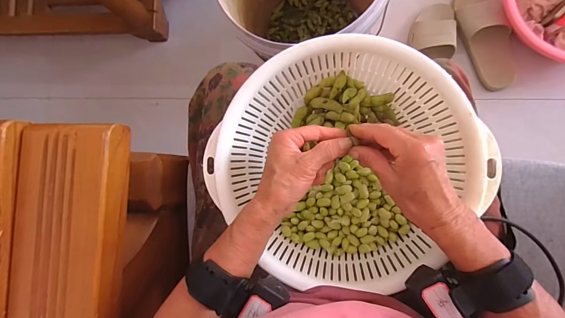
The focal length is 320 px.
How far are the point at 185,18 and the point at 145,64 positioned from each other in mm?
192

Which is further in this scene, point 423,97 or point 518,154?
point 518,154

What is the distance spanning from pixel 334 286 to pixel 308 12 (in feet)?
2.268

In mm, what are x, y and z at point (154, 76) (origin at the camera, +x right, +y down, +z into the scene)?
(-389, -250, 963)

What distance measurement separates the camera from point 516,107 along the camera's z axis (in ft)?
2.491

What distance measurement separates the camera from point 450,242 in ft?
0.910

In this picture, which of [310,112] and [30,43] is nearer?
[310,112]

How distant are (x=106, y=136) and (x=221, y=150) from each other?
4.77 inches

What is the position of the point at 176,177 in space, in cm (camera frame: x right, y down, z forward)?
(-15.7, 2.7, 47.3)

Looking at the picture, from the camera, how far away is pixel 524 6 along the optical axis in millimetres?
735

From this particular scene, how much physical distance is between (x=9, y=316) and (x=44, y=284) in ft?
0.201

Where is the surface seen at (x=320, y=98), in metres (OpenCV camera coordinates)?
(0.047, -0.075, 0.393)

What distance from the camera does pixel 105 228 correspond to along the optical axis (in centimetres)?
33.7

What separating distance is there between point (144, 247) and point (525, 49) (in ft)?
2.943

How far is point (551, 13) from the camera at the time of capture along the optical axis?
715 millimetres

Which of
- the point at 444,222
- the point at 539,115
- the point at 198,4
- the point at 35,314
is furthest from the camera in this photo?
the point at 198,4

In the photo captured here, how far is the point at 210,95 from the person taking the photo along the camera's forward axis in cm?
43.0

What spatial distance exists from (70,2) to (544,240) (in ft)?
3.904

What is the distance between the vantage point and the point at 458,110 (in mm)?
315

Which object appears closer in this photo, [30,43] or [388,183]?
[388,183]

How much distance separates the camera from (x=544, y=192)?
39.7cm

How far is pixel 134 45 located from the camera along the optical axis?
37.73 inches

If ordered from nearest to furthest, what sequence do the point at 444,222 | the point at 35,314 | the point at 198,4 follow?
the point at 444,222 < the point at 35,314 < the point at 198,4
